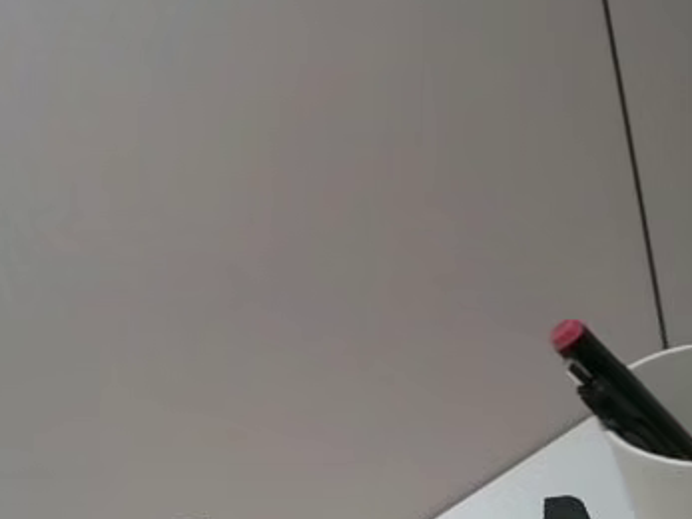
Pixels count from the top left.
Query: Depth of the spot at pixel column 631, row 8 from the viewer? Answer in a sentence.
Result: In this image, the depth of the spot at pixel column 631, row 8 is roughly 0.481 m.
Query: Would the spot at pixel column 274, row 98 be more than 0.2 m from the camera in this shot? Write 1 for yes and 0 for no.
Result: 1
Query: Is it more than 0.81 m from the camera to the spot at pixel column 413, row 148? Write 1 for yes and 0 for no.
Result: 0
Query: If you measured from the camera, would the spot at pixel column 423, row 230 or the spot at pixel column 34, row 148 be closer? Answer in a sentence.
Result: Of the two, the spot at pixel column 423, row 230 and the spot at pixel column 34, row 148, the one nearest the camera is the spot at pixel column 34, row 148.
